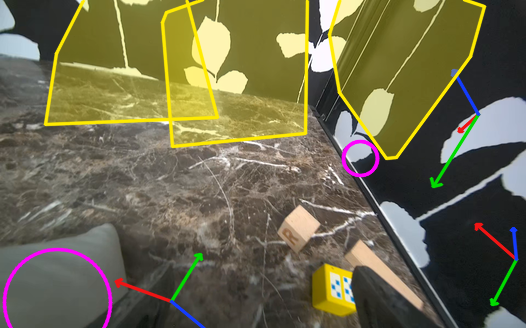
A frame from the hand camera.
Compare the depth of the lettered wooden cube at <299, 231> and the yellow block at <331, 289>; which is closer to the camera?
the yellow block
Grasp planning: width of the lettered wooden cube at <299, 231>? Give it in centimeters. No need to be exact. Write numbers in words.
four centimetres
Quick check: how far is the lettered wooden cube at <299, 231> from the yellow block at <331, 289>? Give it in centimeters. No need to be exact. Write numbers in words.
five centimetres
